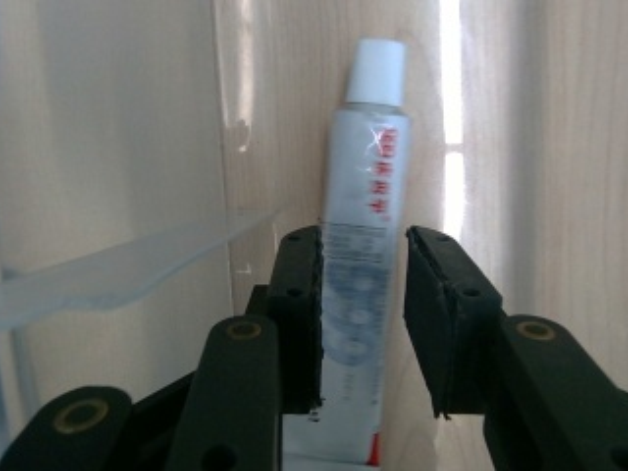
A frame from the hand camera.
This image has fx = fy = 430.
What's the depth of pixel (212, 36) in this frame? A rough figure will do.
about 127 mm
need distance pixel (177, 240) to pixel (212, 36)
A rough figure will do.
about 63 mm
What's the range from the camera to pixel (114, 344)? A rough figure will do.
about 146 mm
Check whether the distance from the camera to pixel (458, 91) is below 70 mm. (Y/N)
N
camera to pixel (540, 207) distance pls
A rough figure will do.
about 128 mm
What's the distance from my viewpoint to pixel (238, 199)? A rough figure will do.
about 134 mm
Looking at this photo, what's the depth of pixel (336, 79)? A rough figure will do.
about 127 mm
